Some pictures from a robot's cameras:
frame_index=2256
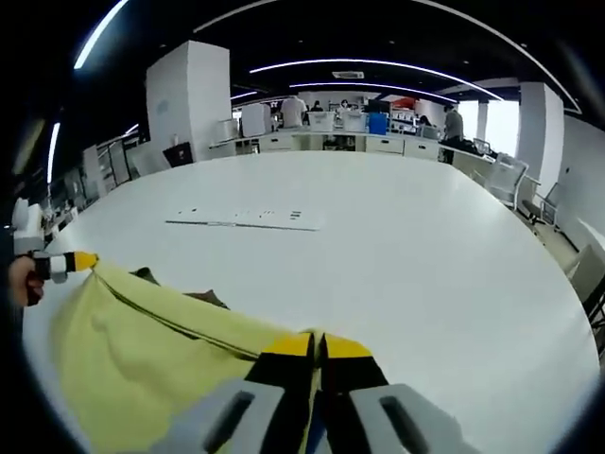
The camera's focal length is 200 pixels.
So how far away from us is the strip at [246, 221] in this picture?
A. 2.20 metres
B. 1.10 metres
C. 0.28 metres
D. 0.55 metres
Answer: C
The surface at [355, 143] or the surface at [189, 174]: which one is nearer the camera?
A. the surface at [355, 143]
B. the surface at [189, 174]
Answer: B
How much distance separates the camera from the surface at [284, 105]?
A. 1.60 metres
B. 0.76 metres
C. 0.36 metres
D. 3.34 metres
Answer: D
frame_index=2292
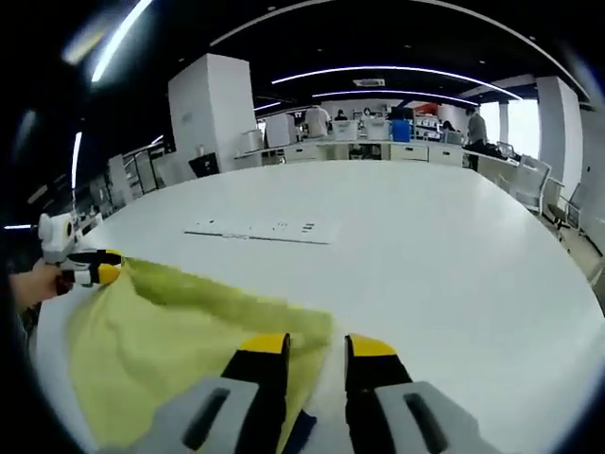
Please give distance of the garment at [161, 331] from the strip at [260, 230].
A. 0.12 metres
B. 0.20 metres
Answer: B
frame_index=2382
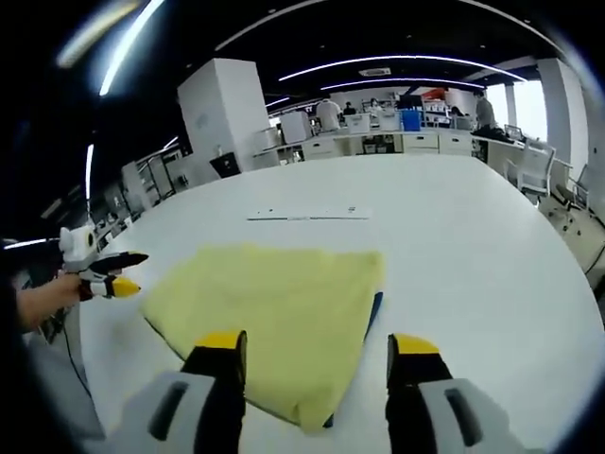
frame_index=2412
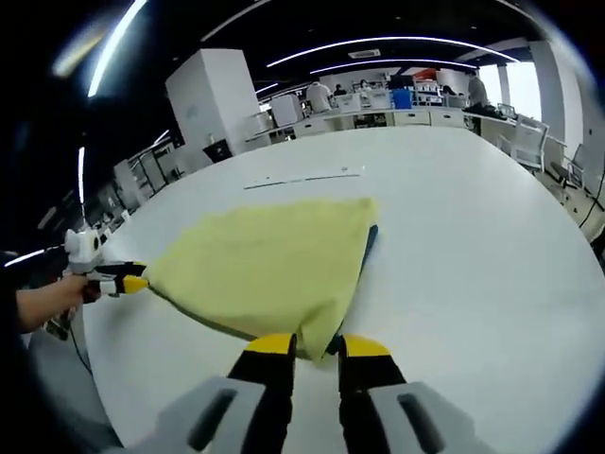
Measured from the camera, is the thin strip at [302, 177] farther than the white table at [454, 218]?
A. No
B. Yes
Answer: B
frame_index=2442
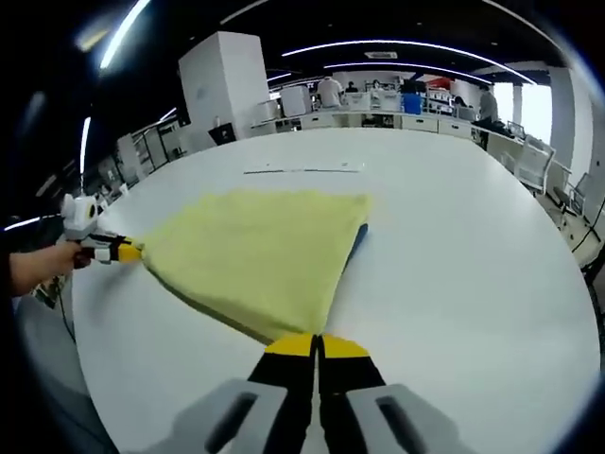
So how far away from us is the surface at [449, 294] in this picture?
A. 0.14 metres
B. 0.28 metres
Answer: A
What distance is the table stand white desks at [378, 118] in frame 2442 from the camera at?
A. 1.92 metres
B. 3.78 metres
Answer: B
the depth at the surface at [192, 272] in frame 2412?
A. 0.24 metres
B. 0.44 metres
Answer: A
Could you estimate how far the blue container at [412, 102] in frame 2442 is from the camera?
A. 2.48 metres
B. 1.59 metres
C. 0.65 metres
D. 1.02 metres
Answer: B
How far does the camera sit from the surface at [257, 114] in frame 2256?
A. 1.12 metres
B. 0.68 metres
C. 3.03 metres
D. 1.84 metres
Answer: D
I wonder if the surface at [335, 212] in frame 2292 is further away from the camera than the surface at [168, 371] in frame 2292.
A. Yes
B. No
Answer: A
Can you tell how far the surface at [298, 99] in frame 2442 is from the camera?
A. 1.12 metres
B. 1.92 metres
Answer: B
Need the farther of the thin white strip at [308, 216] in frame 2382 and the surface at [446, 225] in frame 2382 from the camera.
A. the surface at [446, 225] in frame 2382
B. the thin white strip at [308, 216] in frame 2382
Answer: B
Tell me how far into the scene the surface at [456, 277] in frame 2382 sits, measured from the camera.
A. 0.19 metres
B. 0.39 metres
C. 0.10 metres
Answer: A
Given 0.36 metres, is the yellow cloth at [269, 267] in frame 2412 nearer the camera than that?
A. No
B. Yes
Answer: B
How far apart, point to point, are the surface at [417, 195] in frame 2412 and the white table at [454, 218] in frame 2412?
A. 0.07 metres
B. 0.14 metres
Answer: A
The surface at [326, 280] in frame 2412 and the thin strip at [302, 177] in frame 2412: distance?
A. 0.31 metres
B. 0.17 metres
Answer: A
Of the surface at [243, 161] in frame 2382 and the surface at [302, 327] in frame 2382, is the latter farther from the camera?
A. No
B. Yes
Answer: A
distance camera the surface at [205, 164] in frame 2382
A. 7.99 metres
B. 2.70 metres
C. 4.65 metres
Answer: B
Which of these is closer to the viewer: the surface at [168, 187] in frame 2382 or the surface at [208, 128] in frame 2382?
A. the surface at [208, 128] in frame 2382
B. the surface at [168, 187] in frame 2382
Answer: A
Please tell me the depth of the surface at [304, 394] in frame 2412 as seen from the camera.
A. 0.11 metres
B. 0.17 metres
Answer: A
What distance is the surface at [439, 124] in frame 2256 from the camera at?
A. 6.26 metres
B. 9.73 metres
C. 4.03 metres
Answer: C
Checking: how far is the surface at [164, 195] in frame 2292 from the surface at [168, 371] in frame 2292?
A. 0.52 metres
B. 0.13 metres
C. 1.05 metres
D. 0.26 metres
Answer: C
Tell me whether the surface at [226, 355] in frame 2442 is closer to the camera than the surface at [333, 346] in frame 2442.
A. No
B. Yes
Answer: A
